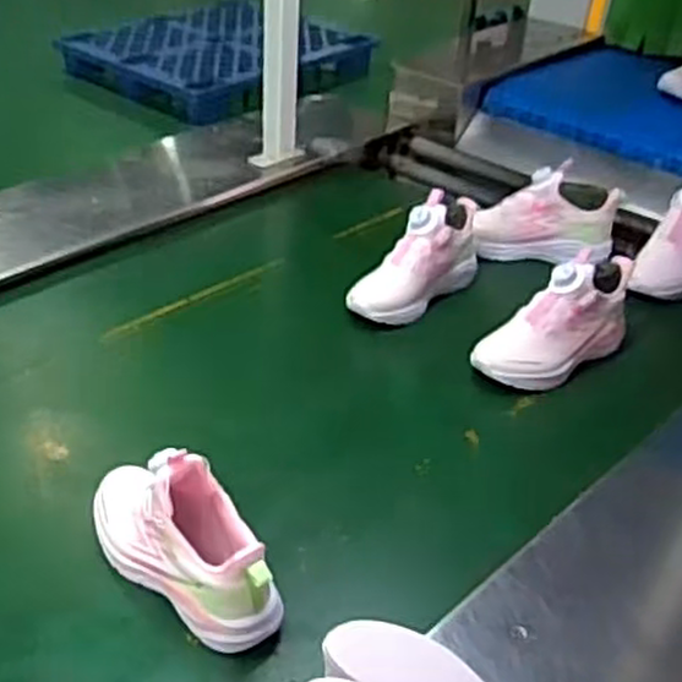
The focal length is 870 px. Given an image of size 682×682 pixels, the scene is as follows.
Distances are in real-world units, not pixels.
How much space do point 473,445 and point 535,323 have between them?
190mm

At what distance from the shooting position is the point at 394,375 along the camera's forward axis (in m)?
1.121

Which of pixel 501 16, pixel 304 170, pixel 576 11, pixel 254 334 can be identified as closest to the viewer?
pixel 254 334

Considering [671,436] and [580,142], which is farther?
[580,142]

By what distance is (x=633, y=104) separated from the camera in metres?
1.675

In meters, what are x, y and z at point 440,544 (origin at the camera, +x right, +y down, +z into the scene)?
(0.100, 0.207, 0.869)

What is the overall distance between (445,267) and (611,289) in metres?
0.222

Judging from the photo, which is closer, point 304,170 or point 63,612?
point 63,612

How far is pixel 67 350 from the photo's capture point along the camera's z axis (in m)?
1.102

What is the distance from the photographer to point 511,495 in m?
0.930

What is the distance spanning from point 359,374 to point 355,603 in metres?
0.380

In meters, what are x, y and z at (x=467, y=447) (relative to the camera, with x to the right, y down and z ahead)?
(0.143, 0.126, 1.003)

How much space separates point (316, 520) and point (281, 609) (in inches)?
6.02

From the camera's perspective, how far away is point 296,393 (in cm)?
106.3

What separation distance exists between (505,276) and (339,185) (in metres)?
0.451

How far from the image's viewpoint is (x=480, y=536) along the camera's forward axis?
0.880 m

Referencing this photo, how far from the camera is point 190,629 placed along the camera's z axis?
749mm

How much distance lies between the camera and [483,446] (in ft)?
3.294

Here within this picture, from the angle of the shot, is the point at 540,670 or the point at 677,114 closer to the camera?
the point at 540,670

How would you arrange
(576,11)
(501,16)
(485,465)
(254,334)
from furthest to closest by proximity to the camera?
(501,16) > (576,11) > (254,334) > (485,465)

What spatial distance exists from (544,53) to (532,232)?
0.631m

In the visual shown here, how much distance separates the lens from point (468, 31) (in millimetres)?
2357

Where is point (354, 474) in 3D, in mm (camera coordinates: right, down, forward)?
(14, 149, 952)
